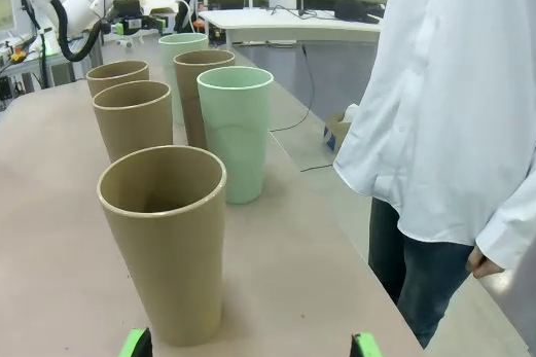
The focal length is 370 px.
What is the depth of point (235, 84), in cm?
43.6
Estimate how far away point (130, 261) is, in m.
0.256
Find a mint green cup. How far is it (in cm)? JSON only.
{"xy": [234, 94], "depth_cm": 37.4}
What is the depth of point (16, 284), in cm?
38.2
